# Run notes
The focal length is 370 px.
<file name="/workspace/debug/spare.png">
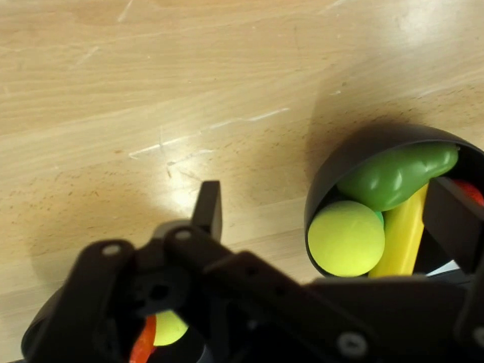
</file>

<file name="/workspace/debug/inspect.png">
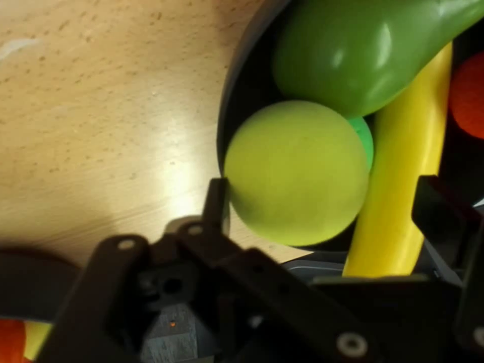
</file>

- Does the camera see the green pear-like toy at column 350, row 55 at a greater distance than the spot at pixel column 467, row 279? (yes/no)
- Yes
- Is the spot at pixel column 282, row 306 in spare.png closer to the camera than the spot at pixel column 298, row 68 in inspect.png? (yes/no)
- Yes
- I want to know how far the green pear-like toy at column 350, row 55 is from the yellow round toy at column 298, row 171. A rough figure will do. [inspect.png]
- Approx. 5 centimeters
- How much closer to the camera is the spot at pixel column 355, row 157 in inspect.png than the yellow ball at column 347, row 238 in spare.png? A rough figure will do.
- 14 centimeters
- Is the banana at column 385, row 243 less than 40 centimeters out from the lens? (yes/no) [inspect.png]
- Yes
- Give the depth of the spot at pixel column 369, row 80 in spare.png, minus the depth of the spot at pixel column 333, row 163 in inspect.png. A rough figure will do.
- 14 centimeters
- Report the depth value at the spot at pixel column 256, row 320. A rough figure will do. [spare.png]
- Approx. 8 centimeters
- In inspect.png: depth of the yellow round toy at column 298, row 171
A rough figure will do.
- Approx. 15 centimeters
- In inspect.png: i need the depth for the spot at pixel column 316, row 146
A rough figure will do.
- Approx. 15 centimeters
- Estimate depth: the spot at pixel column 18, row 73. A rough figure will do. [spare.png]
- Approx. 27 centimeters
